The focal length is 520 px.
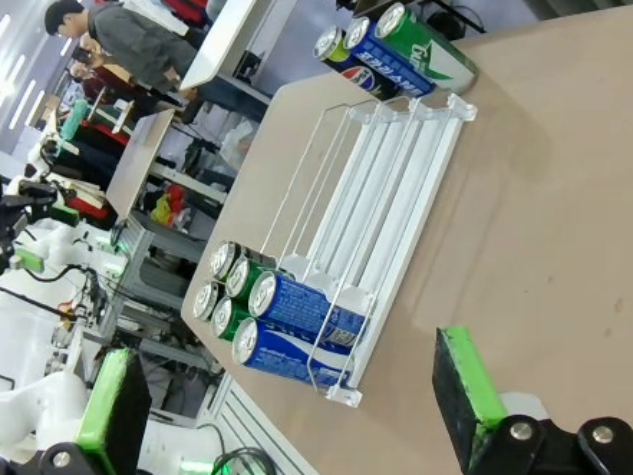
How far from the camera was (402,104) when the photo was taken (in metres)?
0.730

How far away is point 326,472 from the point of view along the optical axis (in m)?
0.565

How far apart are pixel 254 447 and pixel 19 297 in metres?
2.249

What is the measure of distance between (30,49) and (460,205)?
4.558 meters

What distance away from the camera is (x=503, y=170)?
20.57 inches

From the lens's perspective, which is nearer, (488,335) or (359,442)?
(488,335)

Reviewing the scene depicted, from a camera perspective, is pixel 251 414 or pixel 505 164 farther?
pixel 251 414

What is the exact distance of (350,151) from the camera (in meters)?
0.800

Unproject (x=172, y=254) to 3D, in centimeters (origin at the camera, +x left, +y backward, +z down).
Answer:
(86.6, -307.7, 10.8)

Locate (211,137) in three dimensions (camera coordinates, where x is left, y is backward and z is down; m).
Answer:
(0.814, -3.951, -0.776)

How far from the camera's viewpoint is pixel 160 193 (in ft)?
11.638

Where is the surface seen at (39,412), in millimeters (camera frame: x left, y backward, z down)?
(545, -894, 352)

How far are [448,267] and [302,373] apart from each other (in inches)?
7.70

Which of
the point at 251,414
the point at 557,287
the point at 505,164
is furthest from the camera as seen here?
the point at 251,414

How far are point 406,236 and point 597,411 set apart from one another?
12.26 inches

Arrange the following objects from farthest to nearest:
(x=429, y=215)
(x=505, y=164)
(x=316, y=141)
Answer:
(x=316, y=141)
(x=429, y=215)
(x=505, y=164)

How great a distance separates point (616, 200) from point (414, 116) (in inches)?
13.01

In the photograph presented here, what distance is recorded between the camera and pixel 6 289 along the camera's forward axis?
253.0 cm

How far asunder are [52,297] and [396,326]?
2886 millimetres

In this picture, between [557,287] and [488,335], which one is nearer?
[557,287]

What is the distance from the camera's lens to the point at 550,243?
0.441 metres

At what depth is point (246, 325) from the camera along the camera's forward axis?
553mm

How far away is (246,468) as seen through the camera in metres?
0.959
